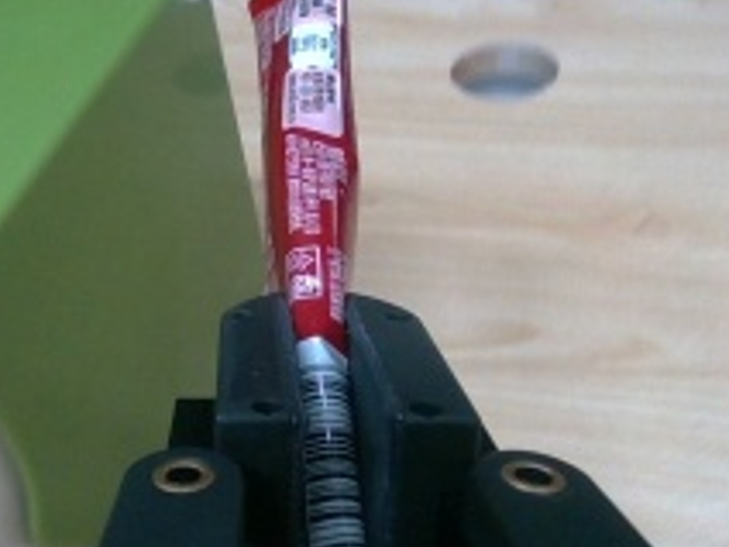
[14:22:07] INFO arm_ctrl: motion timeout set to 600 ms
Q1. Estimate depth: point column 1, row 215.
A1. 12.8 cm

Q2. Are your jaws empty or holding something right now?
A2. They are holding a slim red packet between them.

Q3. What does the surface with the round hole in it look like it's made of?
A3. It looks like light-coloured wood with a visible grain.

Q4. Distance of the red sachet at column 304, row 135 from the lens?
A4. 13.5 cm

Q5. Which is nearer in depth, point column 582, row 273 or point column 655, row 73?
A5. Point column 582, row 273

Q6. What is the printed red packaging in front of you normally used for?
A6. It is normally used to hold and protect a product.

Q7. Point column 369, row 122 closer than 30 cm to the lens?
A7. No

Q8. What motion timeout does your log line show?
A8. 600 ms

